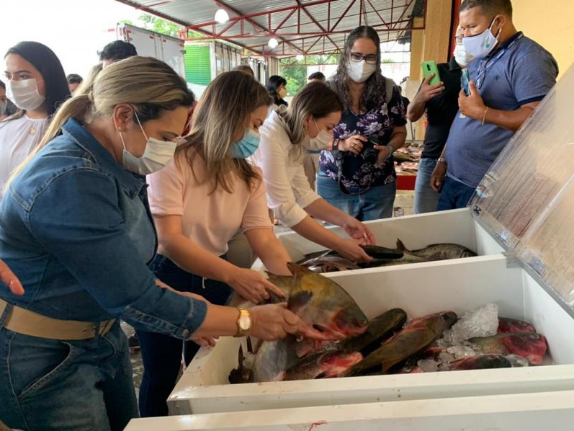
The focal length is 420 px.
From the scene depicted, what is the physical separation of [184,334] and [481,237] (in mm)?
1580

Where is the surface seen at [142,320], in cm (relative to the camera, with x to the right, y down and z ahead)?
(-34, 25, 100)

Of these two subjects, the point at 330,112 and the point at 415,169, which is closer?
the point at 330,112

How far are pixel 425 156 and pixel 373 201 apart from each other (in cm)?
58

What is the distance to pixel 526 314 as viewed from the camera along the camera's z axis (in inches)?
59.2

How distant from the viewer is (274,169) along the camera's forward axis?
2.06 m

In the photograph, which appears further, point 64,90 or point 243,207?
point 64,90

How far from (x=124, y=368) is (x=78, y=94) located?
86 centimetres

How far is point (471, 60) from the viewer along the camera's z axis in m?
2.48

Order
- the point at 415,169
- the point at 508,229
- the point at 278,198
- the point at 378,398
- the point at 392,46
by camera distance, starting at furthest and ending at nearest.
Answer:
1. the point at 392,46
2. the point at 415,169
3. the point at 278,198
4. the point at 508,229
5. the point at 378,398

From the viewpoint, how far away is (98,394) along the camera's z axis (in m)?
1.21

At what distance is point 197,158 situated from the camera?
5.26 ft

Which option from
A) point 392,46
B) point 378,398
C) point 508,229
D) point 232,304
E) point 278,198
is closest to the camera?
point 378,398

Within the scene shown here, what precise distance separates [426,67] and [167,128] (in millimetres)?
2287

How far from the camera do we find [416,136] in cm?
832

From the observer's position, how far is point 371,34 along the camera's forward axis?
271cm

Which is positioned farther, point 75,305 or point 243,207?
point 243,207

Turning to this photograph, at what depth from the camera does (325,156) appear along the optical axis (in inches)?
113

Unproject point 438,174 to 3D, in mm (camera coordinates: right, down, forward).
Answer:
(1012, -276, 2792)

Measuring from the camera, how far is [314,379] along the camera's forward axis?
41.6 inches

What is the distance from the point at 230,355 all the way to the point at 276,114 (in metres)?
1.26

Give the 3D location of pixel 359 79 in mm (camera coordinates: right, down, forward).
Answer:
(463, -865, 2670)

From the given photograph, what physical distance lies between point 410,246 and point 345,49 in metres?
1.35
